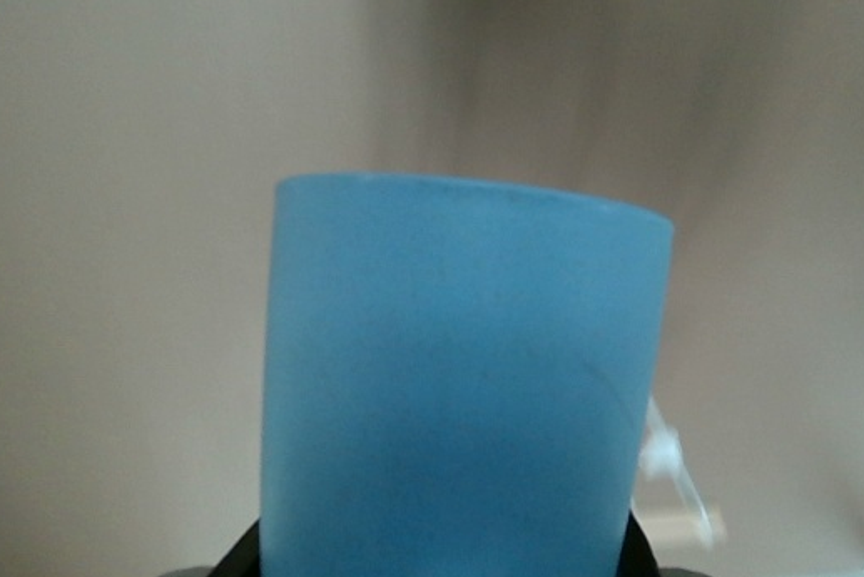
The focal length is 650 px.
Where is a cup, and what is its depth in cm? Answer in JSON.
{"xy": [465, 326], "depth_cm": 9.4}
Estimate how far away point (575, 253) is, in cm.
9.7
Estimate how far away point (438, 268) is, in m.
0.093
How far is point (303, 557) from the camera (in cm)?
10.6
